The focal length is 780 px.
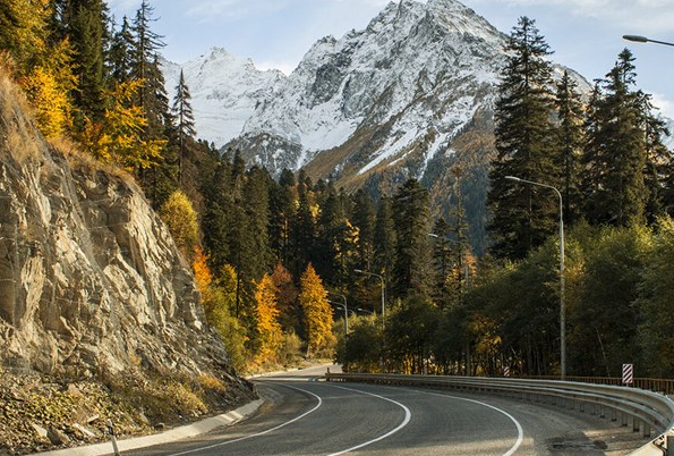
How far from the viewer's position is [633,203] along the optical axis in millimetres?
49945

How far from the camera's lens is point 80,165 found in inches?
1160

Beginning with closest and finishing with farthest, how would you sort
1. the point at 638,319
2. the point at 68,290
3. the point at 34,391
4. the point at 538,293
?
1. the point at 34,391
2. the point at 68,290
3. the point at 638,319
4. the point at 538,293

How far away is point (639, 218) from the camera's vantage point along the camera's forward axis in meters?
47.2

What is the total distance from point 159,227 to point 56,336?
47.1 ft

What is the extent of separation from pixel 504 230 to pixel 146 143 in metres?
26.5

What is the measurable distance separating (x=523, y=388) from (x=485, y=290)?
21143 millimetres

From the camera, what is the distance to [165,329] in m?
29.7

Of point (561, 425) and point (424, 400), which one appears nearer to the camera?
point (561, 425)

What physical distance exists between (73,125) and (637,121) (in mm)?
40644

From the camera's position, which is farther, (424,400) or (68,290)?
(424,400)

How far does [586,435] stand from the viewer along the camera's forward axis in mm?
17179

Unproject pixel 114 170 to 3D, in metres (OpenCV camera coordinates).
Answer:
(-8.62, -2.23, 30.85)

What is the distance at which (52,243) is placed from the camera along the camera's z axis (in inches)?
848

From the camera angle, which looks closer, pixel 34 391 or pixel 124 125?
pixel 34 391

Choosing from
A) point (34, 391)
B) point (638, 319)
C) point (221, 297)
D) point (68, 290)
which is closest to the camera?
point (34, 391)

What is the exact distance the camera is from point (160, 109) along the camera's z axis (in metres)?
63.6

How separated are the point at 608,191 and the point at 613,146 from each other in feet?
10.0

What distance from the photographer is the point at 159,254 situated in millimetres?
33000

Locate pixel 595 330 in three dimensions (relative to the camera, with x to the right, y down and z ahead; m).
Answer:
(13.95, 5.54, 41.44)

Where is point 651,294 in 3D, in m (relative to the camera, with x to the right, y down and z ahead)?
(13.36, 2.82, 32.39)

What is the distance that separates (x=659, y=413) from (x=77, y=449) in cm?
1133

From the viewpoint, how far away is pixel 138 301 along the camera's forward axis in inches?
1115
